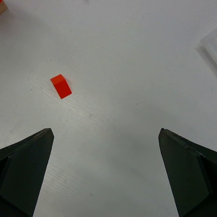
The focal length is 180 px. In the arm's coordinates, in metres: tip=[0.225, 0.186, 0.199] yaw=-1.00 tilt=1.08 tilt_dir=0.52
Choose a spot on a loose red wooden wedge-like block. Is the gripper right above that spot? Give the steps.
Loose red wooden wedge-like block: at (60, 86)
Spot straight below the gripper: (96, 141)
Gap right in the picture ≈ -0.070 m
Gap up in the picture ≈ 0.104 m
Picture right, in the arm's axes = (cos(yaw), sin(yaw)) = (cos(-1.00), sin(-1.00)) = (0.540, -0.841)
Picture up, in the arm's axes = (-sin(yaw), cos(yaw)) = (0.841, 0.540)
Move = gap right × picture right + gap up × picture up = -0.070 × (0.540, -0.841) + 0.104 × (0.841, 0.540) = (0.050, 0.115) m
Target = tip + move = (0.225, 0.186) + (0.050, 0.115) = (0.275, 0.301) m
Distance to move = √(0.050² + 0.115²) = 0.125 m
Lined up (within 0.02 m)? 0.125 ≥ 0.02, so no
